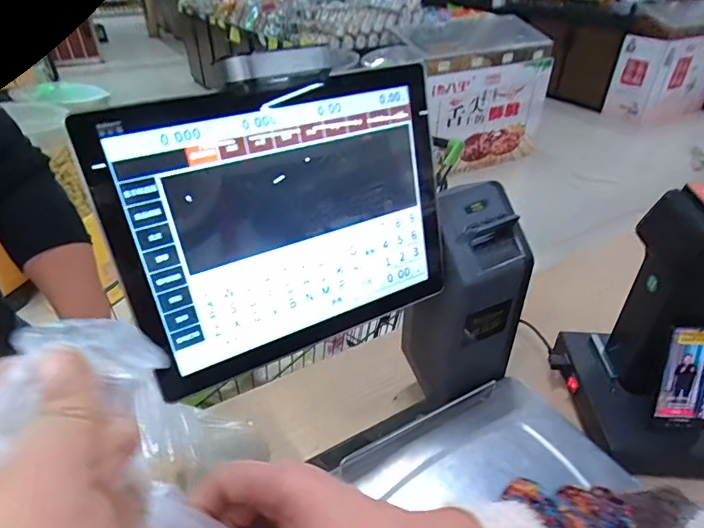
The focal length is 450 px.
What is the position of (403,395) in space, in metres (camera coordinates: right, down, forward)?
(0.092, 0.235, 0.811)

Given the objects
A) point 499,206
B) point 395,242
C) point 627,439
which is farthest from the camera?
point 627,439

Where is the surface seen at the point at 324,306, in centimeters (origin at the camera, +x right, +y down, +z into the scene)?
(-3.1, 4.8, 50.8)

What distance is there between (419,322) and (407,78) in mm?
337

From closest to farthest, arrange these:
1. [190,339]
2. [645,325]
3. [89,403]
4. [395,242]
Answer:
1. [89,403]
2. [190,339]
3. [395,242]
4. [645,325]

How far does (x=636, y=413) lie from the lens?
0.706 metres

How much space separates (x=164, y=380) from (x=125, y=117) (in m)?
0.244

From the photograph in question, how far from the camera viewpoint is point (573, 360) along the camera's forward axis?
78.7 centimetres

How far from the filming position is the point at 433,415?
0.627m

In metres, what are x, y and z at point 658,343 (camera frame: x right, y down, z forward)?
(0.501, 0.130, 0.741)

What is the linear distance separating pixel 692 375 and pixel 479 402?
0.308 meters

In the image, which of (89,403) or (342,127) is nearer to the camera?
(89,403)

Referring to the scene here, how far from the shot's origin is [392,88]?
48.2 cm

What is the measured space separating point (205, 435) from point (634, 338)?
695 mm

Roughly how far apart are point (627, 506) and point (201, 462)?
416 millimetres

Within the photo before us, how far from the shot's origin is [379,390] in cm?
84.0

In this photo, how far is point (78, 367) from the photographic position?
0.160 metres

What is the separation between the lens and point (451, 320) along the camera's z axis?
0.631 m

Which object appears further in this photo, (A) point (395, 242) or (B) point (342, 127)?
(A) point (395, 242)

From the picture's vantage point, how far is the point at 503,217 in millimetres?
590

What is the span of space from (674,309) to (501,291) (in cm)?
30.2

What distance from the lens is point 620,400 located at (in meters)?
0.724

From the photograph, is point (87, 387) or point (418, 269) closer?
point (87, 387)
